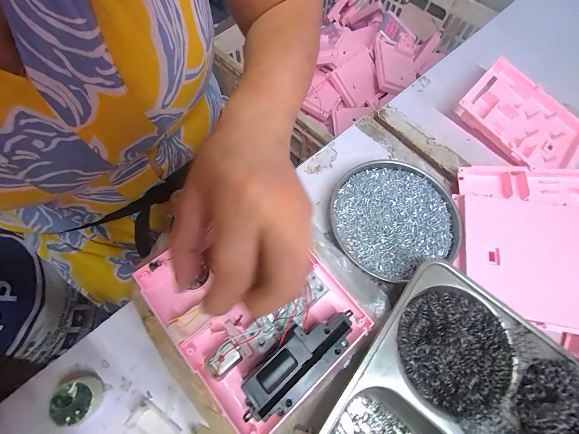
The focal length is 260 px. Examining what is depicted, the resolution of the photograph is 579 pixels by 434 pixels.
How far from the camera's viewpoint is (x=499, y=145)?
319 millimetres

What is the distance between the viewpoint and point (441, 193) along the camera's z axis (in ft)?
0.951

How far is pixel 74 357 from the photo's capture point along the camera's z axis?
9.10 inches

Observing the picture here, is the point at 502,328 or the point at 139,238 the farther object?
the point at 139,238

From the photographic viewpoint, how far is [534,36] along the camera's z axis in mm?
532

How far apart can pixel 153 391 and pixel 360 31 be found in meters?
1.201

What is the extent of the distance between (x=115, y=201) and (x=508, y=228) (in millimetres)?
454

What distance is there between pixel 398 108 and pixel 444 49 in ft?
3.108

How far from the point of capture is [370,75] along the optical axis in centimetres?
77.4

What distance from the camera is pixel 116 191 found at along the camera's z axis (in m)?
0.264

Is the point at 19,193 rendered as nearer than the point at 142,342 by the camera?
Yes

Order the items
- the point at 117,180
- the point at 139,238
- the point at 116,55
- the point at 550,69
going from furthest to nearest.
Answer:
the point at 550,69 > the point at 139,238 > the point at 117,180 > the point at 116,55

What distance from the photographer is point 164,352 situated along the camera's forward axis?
0.202 m

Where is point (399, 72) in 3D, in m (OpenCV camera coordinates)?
(0.311, -0.410, 0.737)

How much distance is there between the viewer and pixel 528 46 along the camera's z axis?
54.2 centimetres

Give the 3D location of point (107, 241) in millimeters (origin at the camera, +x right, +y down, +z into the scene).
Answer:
(-219, 29, 312)

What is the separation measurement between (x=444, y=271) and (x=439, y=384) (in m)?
0.092

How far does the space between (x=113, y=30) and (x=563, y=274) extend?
430 millimetres

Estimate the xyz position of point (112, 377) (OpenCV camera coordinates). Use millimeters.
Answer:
(-155, 140, 227)

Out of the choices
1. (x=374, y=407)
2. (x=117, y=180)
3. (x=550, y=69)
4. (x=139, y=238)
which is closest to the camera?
(x=374, y=407)

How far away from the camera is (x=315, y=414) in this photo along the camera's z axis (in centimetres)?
22.4

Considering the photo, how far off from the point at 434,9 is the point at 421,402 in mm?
1263

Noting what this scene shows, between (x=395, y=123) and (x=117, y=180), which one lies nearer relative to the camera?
(x=117, y=180)
